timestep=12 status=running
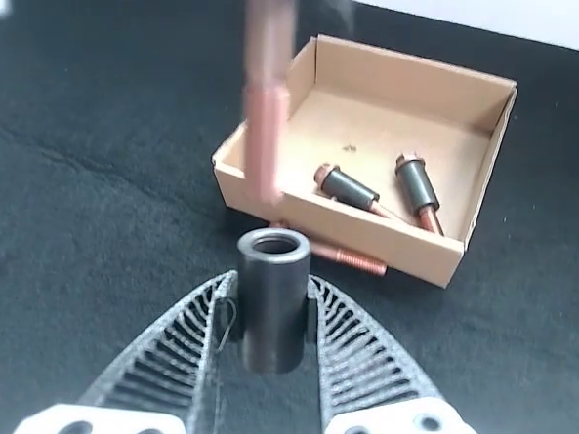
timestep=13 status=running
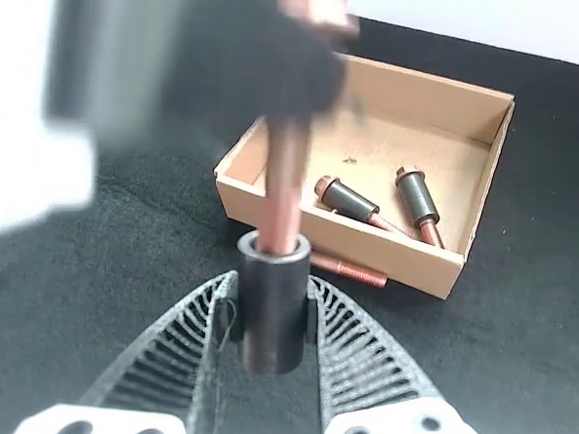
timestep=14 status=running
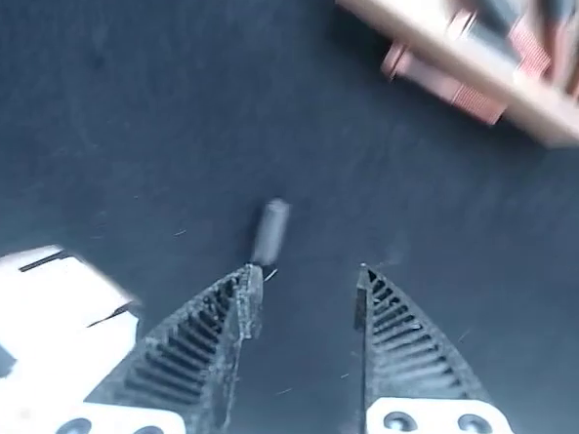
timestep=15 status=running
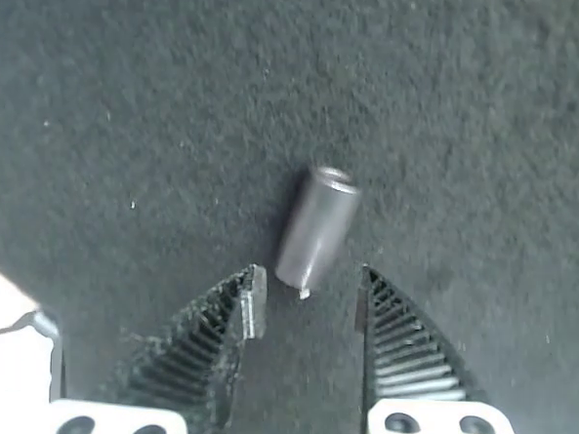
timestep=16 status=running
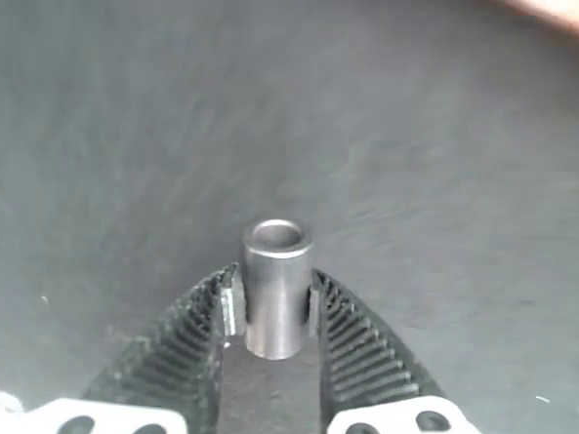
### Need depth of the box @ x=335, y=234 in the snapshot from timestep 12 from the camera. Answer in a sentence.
It's roughly 10.4 inches from the lens.

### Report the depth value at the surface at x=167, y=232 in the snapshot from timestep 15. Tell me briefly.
Close to 5.8 inches.

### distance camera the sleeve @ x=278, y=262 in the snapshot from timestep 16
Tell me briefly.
Somewhere near 4.6 inches.

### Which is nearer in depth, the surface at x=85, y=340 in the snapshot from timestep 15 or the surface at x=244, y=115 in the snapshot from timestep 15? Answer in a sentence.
The surface at x=244, y=115 in the snapshot from timestep 15 is in front.

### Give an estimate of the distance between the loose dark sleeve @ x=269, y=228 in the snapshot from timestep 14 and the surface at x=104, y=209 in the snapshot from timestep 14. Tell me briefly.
Best guess: 4.3 inches.

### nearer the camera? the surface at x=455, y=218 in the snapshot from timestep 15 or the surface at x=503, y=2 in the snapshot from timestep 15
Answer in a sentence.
It looks like the surface at x=503, y=2 in the snapshot from timestep 15 is nearer.

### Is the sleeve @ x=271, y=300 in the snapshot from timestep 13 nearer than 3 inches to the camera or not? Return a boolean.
false

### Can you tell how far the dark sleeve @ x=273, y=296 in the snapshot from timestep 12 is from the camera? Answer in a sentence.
The depth is 4.7 inches.

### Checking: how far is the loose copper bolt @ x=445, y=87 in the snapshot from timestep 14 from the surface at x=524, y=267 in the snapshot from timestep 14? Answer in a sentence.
I'd say 4.5 inches.

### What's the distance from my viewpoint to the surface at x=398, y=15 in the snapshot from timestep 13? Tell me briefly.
About 17.3 inches.

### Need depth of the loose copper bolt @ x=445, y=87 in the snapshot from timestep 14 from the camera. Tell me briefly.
About 9.9 inches from the camera.

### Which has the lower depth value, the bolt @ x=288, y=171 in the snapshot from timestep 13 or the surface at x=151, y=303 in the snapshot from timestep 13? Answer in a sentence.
It's the bolt @ x=288, y=171 in the snapshot from timestep 13.

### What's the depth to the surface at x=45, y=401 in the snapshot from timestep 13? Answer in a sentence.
It's roughly 9.4 inches from the lens.

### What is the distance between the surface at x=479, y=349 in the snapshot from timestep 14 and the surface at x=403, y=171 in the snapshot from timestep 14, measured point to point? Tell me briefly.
4.7 inches or so.

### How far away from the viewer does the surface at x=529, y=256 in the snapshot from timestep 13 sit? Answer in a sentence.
It's about 11.2 inches away.

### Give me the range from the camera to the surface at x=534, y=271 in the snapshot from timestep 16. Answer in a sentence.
It's about 5.8 inches away.

